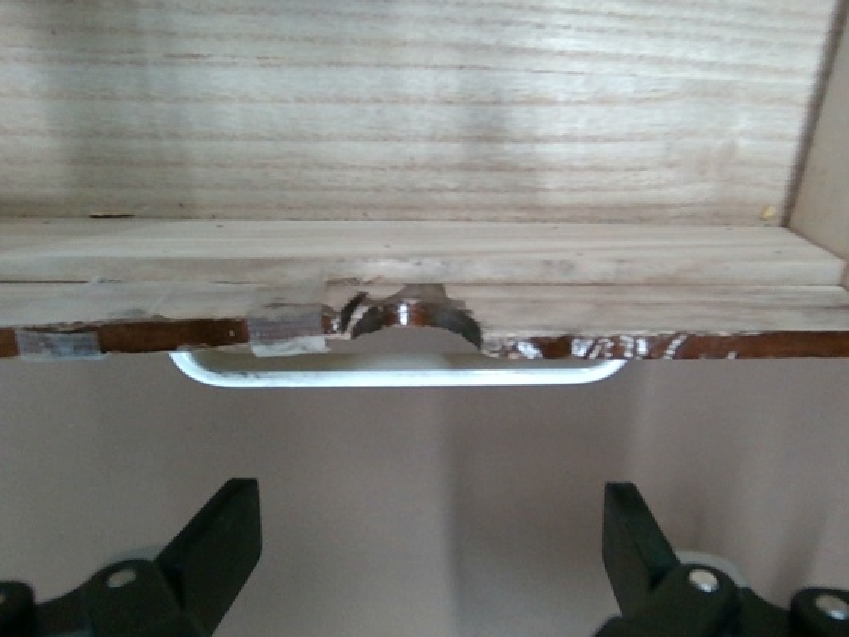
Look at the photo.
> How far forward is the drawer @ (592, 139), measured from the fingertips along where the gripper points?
approximately 6.2 centimeters
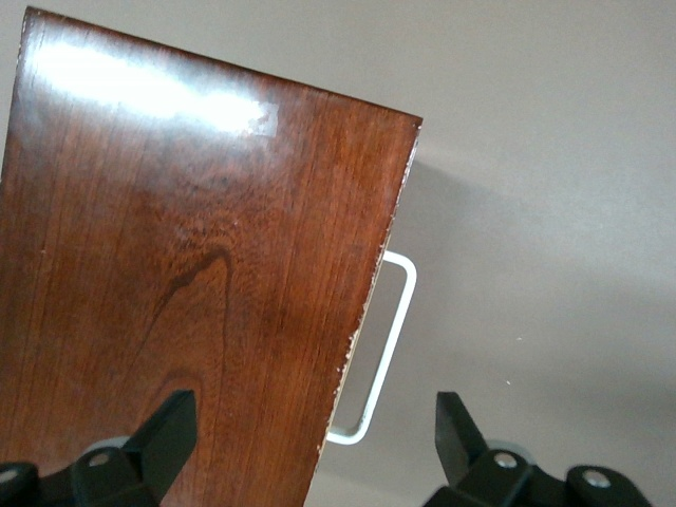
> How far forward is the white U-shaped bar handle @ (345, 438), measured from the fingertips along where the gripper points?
approximately 16.6 centimeters
